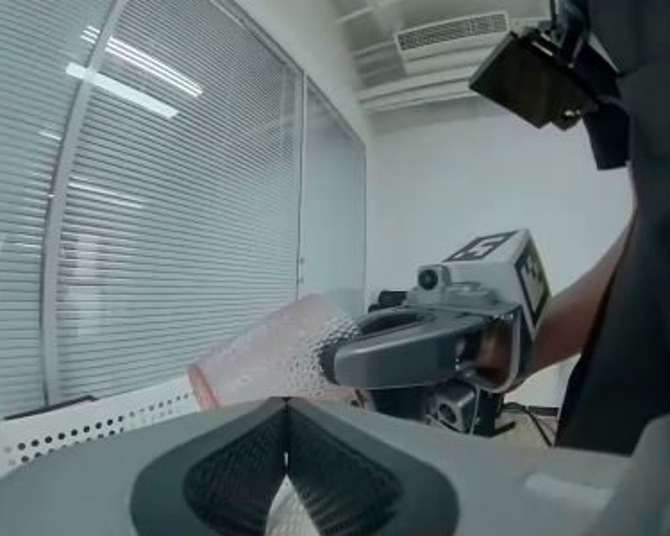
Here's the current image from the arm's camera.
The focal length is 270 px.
point (154, 147) depth	69.3 centimetres
front-most of point (399, 367), point (293, 72)	point (399, 367)
farthest of point (317, 377) and point (381, 247)	point (381, 247)
point (324, 370) depth	15.6 centimetres
measured depth of point (306, 245)	147.6 centimetres
